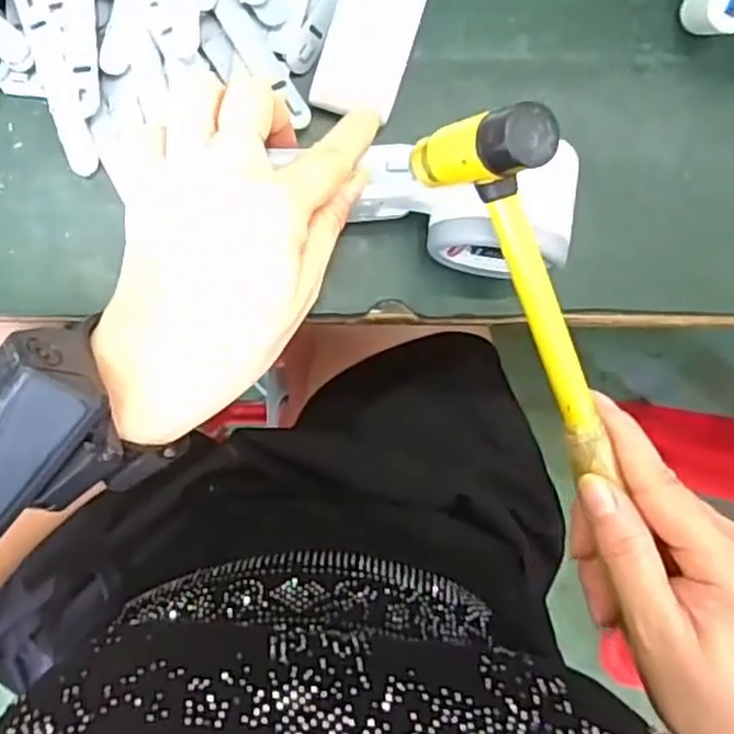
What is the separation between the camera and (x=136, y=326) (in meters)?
0.243

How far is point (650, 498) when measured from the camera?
299mm

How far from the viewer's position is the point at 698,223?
1.216 feet

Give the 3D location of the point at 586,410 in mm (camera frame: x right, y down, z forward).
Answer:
(83, 14, 301)

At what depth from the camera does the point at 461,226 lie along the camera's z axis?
12.25 inches

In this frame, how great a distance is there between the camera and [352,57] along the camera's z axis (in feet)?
1.069

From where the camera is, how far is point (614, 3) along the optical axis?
369 millimetres

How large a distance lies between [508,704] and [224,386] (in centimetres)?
13.0

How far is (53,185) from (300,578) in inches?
8.47

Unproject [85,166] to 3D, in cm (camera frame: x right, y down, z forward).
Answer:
(-13.6, -9.7, 31.8)

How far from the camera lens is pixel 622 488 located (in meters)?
0.304

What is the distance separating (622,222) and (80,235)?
0.872ft

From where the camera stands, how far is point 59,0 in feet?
0.993

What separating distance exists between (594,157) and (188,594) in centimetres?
28.5

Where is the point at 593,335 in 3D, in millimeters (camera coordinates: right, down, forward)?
(326, -59, 1122)

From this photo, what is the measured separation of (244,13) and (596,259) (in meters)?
0.212

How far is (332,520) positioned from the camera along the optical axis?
1.489ft

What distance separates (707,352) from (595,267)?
925mm
